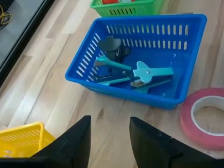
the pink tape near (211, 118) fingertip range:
149 millimeters
